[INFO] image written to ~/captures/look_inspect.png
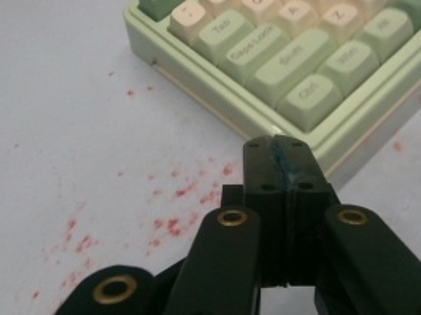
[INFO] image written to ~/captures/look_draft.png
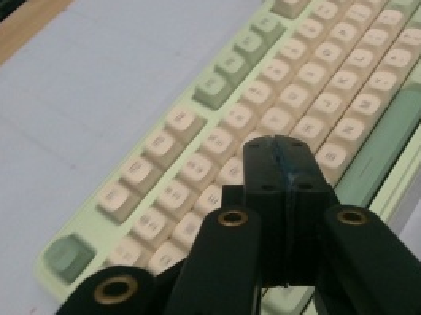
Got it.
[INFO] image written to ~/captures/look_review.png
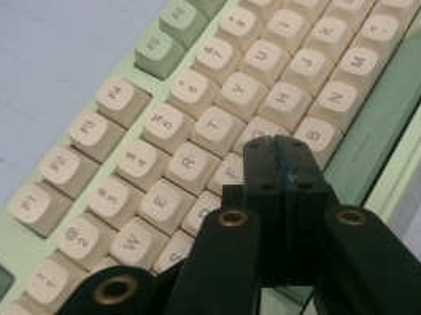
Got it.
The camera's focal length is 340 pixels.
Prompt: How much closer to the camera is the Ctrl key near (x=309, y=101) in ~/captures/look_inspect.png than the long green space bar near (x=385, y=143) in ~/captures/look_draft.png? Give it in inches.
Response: 1.7

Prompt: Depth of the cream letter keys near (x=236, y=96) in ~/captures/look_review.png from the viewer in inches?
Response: 5.7

